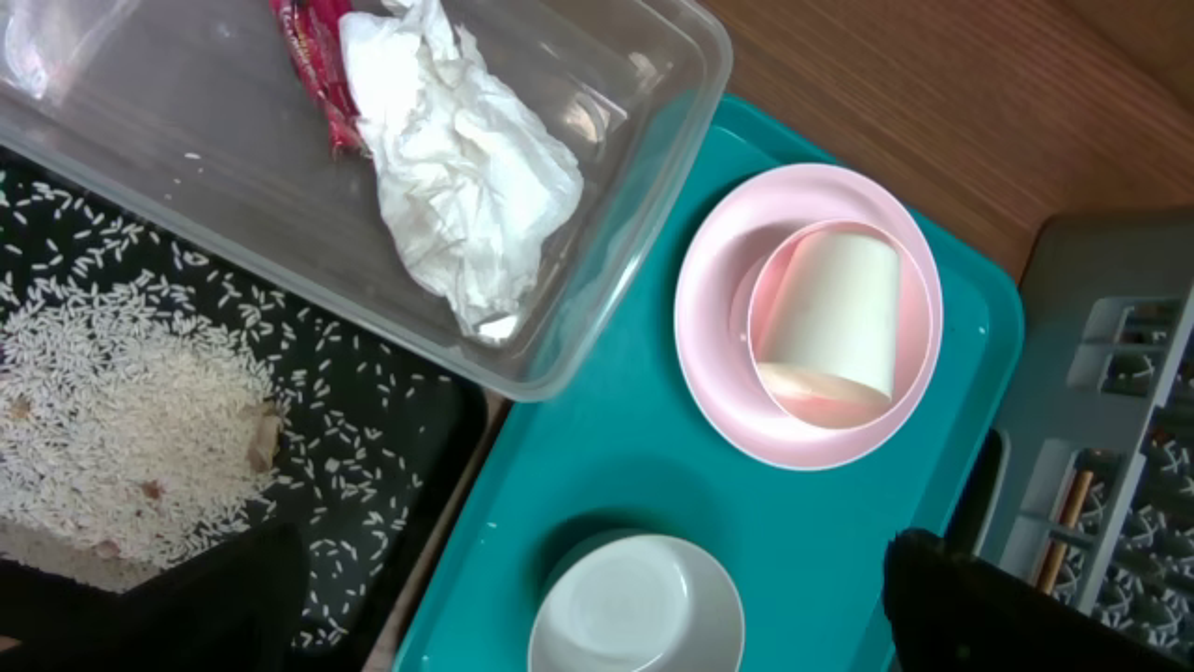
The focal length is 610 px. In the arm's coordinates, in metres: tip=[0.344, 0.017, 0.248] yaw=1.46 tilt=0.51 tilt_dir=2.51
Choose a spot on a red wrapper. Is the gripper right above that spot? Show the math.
Red wrapper: at (321, 68)
Spot straight below the gripper: (476, 388)
Offset right in the picture ≈ -0.073 m
Offset up in the picture ≈ 0.154 m
Picture right, in the arm's axes = (cos(yaw), sin(yaw)) = (cos(1.46), sin(1.46)) = (0.111, 0.994)
Picture up, in the arm's axes = (-sin(yaw), cos(yaw)) = (-0.994, 0.111)
Move = offset right * picture right + offset up * picture up = -0.073 * (0.111, 0.994) + 0.154 * (-0.994, 0.111) = (-0.161, -0.055) m
New position = tip + move = (0.344, 0.017) + (-0.161, -0.055) = (0.183, -0.038) m
Length of the move = sqrt((-0.161)^2 + (-0.055)^2) = 0.170 m
Lined up (within 0.02 m)? 0.170 >= 0.02, so no
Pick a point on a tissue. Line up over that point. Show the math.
Tissue: at (478, 176)
Spot straight below the gripper: (476, 388)
Offset right in the picture ≈ -0.002 m
Offset up in the picture ≈ 0.108 m
Picture right, in the arm's axes = (cos(yaw), sin(yaw)) = (cos(1.46), sin(1.46)) = (0.111, 0.994)
Picture up, in the arm's axes = (-sin(yaw), cos(yaw)) = (-0.994, 0.111)
Move = offset right * picture right + offset up * picture up = -0.002 * (0.111, 0.994) + 0.108 * (-0.994, 0.111) = (-0.108, 0.010) m
New position = tip + move = (0.344, 0.017) + (-0.108, 0.010) = (0.236, 0.027) m
Length of the move = sqrt((-0.108)^2 + 0.010^2) = 0.108 m
Lined up before the move (within 0.02 m)? 0.108 >= 0.02, so no
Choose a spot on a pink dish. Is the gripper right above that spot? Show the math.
Pink dish: at (803, 195)
Spot straight below the gripper: (476, 388)
Offset right in the picture ≈ 0.199 m
Offset up in the picture ≈ 0.118 m
Picture right, in the arm's axes = (cos(yaw), sin(yaw)) = (cos(1.46), sin(1.46)) = (0.111, 0.994)
Picture up, in the arm's axes = (-sin(yaw), cos(yaw)) = (-0.994, 0.111)
Move = offset right * picture right + offset up * picture up = 0.199 * (0.111, 0.994) + 0.118 * (-0.994, 0.111) = (-0.095, 0.211) m
New position = tip + move = (0.344, 0.017) + (-0.095, 0.211) = (0.249, 0.228) m
Length of the move = sqrt((-0.095)^2 + 0.211^2) = 0.231 m
Lined up (within 0.02 m)? 0.231 >= 0.02, so no
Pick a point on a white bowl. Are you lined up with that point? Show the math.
White bowl: at (640, 613)
Spot straight below the gripper: (476, 388)
Offset right in the picture ≈ 0.099 m
Offset up in the picture ≈ -0.139 m
Picture right, in the arm's axes = (cos(yaw), sin(yaw)) = (cos(1.46), sin(1.46)) = (0.111, 0.994)
Picture up, in the arm's axes = (-sin(yaw), cos(yaw)) = (-0.994, 0.111)
Move = offset right * picture right + offset up * picture up = 0.099 * (0.111, 0.994) + (-0.139) * (-0.994, 0.111) = (0.149, 0.083) m
New position = tip + move = (0.344, 0.017) + (0.149, 0.083) = (0.493, 0.100) m
Length of the move = sqrt(0.149^2 + 0.083^2) = 0.171 m
Lined up (within 0.02 m)? 0.171 >= 0.02, so no
